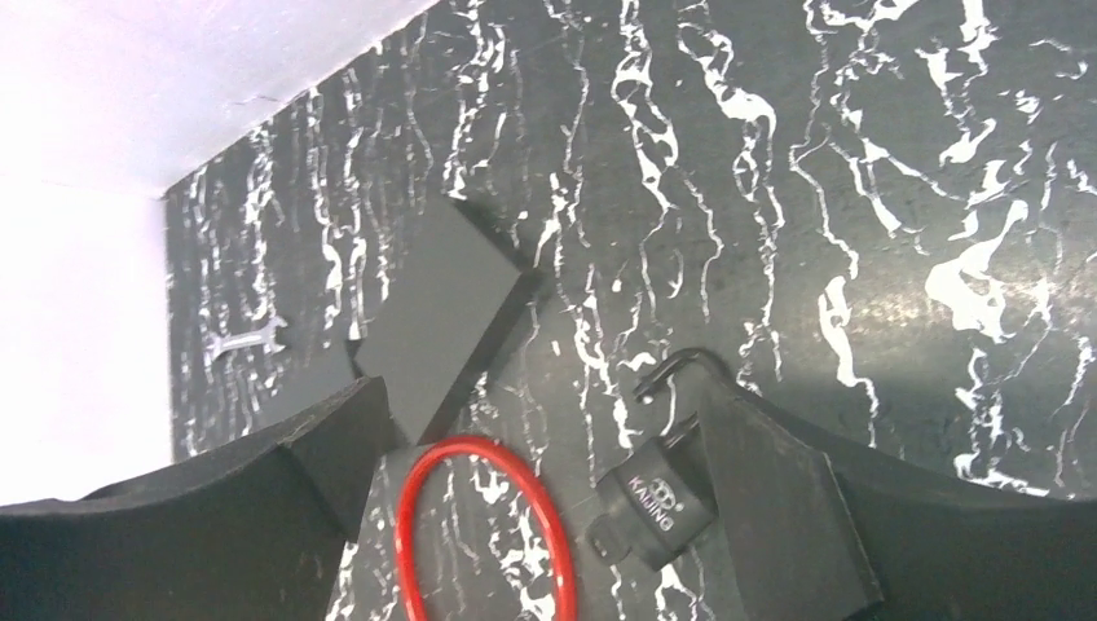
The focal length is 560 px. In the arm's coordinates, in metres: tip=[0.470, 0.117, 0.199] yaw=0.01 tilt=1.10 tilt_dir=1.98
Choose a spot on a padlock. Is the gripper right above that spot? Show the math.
Padlock: pixel (653, 497)
Going straight down, the gripper lands at: (744, 371)
Offset right in the picture ≈ -0.042 m
Offset up in the picture ≈ -0.067 m
Picture right, in the arm's axes = (cos(yaw), sin(yaw)) = (cos(0.01), sin(0.01)) = (1.000, 0.010)
Picture up, in the arm's axes = (-sin(yaw), cos(yaw)) = (-0.010, 1.000)
Move = offset right · picture right + offset up · picture up = -0.042 · (1.000, 0.010) + (-0.067) · (-0.010, 1.000) = (-0.041, -0.067) m
New position = tip + move = (0.470, 0.117) + (-0.041, -0.067) = (0.429, 0.050) m
Length of the move = √((-0.041)² + (-0.067)²) = 0.079 m
Lined up (within 0.02 m)? 0.079 ≥ 0.02, so no
